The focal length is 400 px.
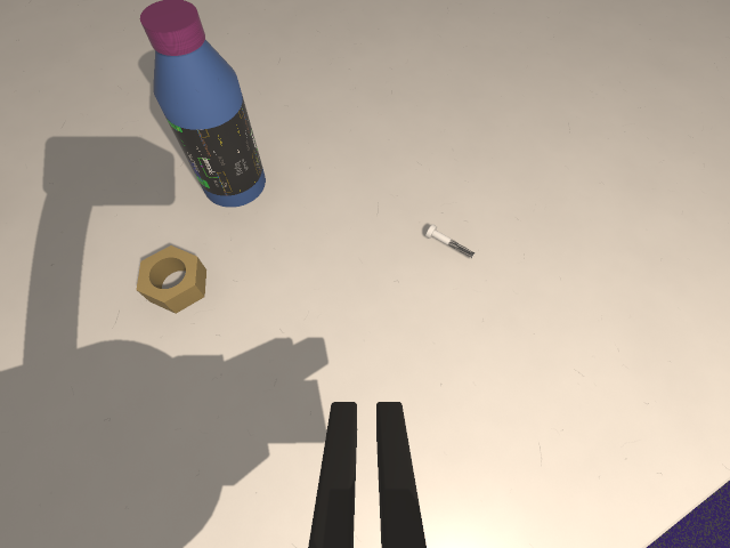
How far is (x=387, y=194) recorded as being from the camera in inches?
13.19

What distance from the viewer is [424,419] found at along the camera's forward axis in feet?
0.834

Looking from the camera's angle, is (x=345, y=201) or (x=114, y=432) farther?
(x=345, y=201)

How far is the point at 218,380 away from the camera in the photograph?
0.261m

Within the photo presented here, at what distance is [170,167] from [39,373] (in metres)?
0.182

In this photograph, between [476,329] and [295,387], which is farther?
[476,329]

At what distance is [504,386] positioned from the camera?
26.6 cm

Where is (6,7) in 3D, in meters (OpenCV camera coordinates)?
(-0.392, -0.291, 0.434)

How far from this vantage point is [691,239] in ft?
1.066

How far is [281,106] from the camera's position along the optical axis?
378 millimetres

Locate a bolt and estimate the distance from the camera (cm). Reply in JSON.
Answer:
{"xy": [447, 241], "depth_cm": 30.7}

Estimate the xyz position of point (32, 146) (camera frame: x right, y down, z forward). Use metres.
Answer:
(-0.290, -0.111, 0.346)

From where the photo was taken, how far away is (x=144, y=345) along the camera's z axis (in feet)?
0.886

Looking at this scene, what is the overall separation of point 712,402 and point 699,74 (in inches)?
14.07

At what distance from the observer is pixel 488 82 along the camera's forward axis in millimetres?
404

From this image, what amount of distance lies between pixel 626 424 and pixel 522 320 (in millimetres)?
90

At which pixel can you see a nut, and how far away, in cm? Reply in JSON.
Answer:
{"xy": [165, 267], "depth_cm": 28.6}

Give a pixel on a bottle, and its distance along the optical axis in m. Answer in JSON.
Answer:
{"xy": [203, 104], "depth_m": 0.238}

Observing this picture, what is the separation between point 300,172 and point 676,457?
0.336 meters

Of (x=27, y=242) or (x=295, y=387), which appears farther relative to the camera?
(x=27, y=242)
